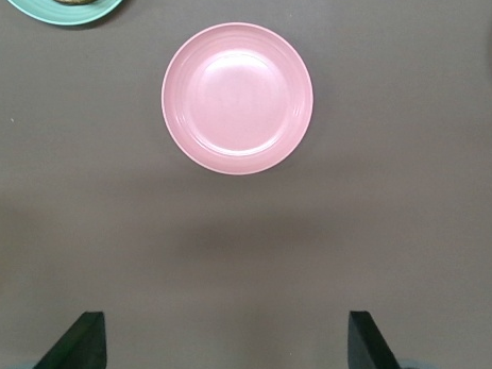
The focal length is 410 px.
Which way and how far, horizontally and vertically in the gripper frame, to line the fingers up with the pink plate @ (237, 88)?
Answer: Left by 1.3 cm, up by 13.0 cm.
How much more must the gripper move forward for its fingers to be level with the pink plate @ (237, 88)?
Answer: 40.3 cm.
